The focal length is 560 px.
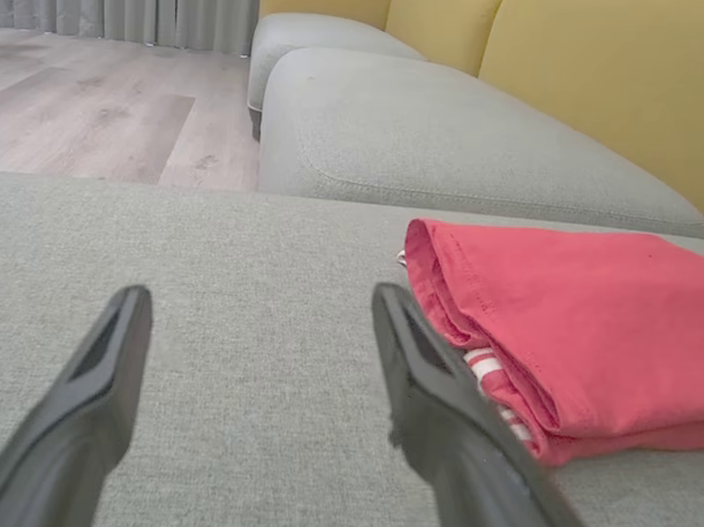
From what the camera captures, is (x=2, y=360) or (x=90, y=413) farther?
(x=2, y=360)

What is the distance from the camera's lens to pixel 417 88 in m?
1.079

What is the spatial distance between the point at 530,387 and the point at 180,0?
3656 mm

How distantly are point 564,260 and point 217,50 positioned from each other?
140.02 inches

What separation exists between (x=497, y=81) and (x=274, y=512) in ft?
5.086

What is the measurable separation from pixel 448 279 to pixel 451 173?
16.76 inches

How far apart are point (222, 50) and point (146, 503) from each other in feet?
12.044

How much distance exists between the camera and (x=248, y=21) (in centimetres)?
342.4

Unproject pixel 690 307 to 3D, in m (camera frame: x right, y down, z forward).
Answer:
(0.169, 0.022, 0.311)

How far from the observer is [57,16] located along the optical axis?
3209 millimetres

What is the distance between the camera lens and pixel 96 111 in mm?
1875

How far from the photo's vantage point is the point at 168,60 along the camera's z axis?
2.987 meters

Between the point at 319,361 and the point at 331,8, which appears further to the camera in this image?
the point at 331,8

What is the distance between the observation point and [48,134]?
5.241 feet

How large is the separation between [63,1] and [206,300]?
371.4 cm

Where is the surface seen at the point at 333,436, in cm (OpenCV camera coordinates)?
(-0.8, 7.1, 23.3)

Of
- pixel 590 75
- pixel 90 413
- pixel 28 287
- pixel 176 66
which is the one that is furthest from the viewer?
pixel 176 66

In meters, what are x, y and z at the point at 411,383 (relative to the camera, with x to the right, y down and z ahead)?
(0.008, 0.017, 0.085)

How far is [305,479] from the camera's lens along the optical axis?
0.699 ft

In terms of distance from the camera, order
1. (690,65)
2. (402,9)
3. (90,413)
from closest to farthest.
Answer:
(90,413) < (690,65) < (402,9)

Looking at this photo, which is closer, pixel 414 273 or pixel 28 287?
pixel 28 287

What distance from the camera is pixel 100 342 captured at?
0.085 meters

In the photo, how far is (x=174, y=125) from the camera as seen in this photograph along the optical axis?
6.171 ft
